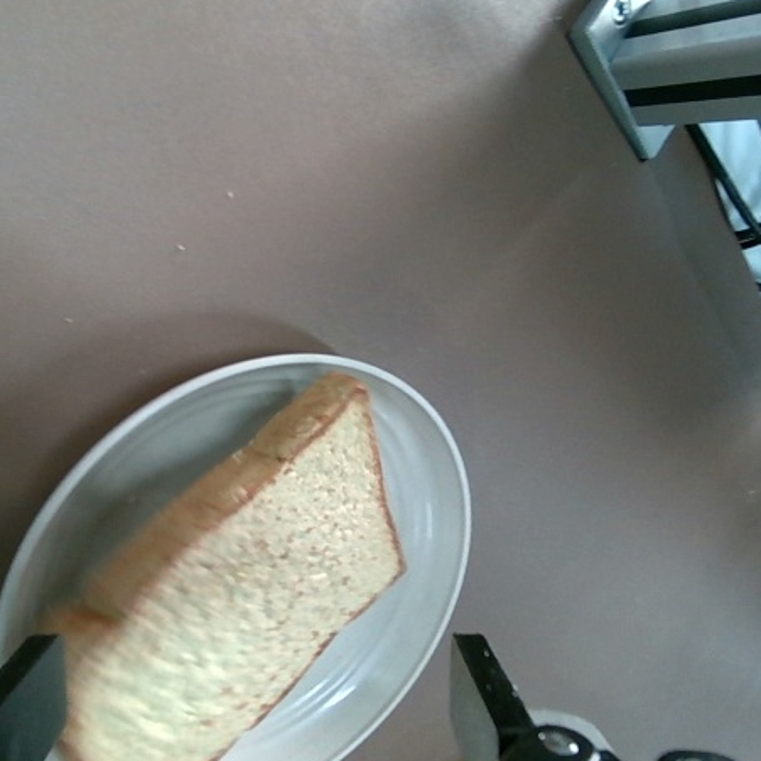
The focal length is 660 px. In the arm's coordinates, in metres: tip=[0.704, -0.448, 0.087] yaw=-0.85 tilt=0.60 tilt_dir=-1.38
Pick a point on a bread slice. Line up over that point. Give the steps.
Bread slice: pixel (199, 625)
Spot straight below the gripper: (201, 569)
Offset right in the image ≈ -0.003 m
Offset up in the image ≈ -0.019 m
Image right, in the arm's axes = (cos(yaw), sin(yaw)) = (cos(-0.85), sin(-0.85)) = (0.660, -0.751)
Image up, in the arm's axes = (-sin(yaw), cos(yaw)) = (0.751, 0.660)
Move = offset right × image right + offset up × image up = -0.003 × (0.660, -0.751) + (-0.019) × (0.751, 0.660) = (-0.016, -0.010) m
New position = tip + move = (0.704, -0.448) + (-0.016, -0.010) = (0.688, -0.458) m
Length of the move = √((-0.016)² + (-0.010)²) = 0.019 m
Lined up already (within 0.02 m)? 0.019 < 0.02, so yes
